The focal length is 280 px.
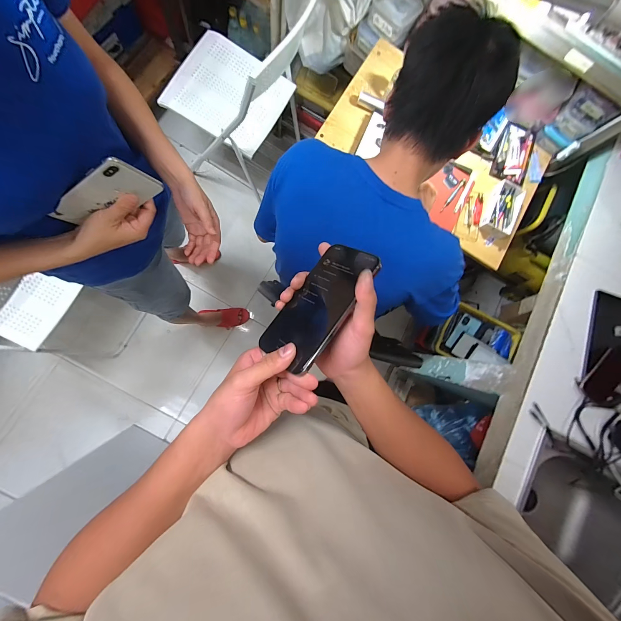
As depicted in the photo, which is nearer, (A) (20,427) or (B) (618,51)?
(B) (618,51)

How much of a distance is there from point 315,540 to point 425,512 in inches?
4.10

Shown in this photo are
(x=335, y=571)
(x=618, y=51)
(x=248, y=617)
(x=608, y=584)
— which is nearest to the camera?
(x=248, y=617)

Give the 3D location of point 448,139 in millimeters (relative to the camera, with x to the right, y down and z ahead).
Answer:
(223, -277, 448)

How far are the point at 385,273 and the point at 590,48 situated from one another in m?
0.69

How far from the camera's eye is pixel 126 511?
0.950 feet

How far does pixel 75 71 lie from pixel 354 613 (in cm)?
57.3

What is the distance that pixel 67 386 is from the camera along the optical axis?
4.148 feet

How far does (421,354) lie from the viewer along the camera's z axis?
122.8cm

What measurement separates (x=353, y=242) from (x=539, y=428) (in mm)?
665

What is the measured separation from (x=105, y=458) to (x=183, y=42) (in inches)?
65.58

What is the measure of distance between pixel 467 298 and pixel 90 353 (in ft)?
6.21

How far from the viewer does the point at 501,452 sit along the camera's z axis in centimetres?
68.6

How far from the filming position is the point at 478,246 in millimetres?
827

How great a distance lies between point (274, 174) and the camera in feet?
1.89

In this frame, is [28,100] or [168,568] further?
[28,100]

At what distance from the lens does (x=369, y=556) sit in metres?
0.21

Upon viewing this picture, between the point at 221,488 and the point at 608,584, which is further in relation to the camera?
the point at 608,584

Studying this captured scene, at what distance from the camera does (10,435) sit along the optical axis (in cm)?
121.0

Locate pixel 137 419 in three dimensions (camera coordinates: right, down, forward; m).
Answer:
(-0.837, 0.525, 1.335)

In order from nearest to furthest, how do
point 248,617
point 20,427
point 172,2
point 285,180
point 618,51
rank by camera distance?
point 248,617 → point 285,180 → point 618,51 → point 172,2 → point 20,427

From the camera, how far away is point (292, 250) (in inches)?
23.09

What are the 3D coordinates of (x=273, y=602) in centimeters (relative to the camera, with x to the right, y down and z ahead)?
(-2.4, 19.5, 18.4)
